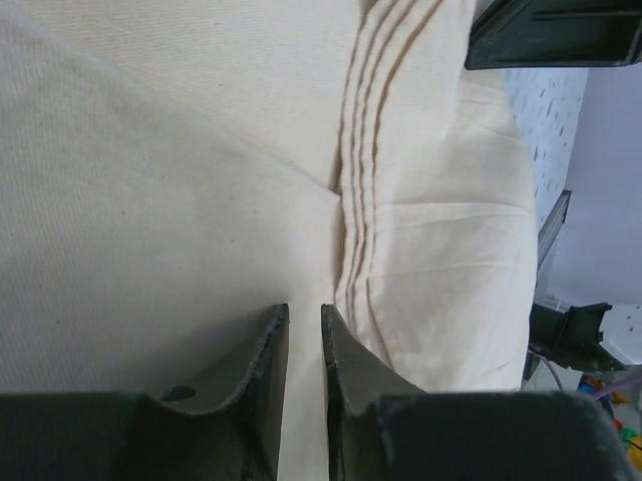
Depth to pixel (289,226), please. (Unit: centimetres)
Approx. 15.8 centimeters.
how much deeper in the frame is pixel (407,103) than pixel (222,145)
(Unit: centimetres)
Approx. 7.1 centimeters.
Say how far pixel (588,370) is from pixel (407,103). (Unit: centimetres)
Approx. 51.6 centimeters.
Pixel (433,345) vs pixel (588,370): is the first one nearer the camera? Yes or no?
Yes.
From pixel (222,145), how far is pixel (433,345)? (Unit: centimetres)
Approx. 13.4 centimeters.
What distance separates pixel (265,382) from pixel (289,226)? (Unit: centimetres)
Approx. 8.4 centimeters.
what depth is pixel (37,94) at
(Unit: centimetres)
Approx. 8.7 centimeters.
